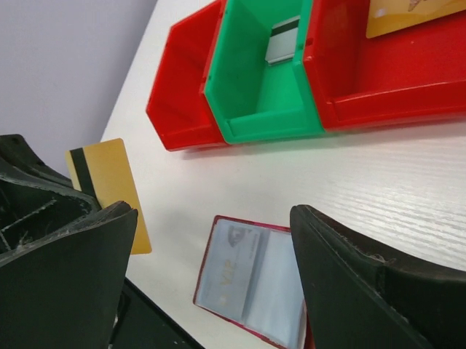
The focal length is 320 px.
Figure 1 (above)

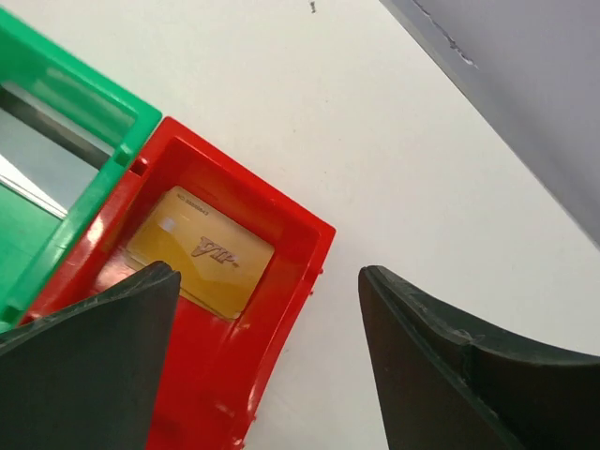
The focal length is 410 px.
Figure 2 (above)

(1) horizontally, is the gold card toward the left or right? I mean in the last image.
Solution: left
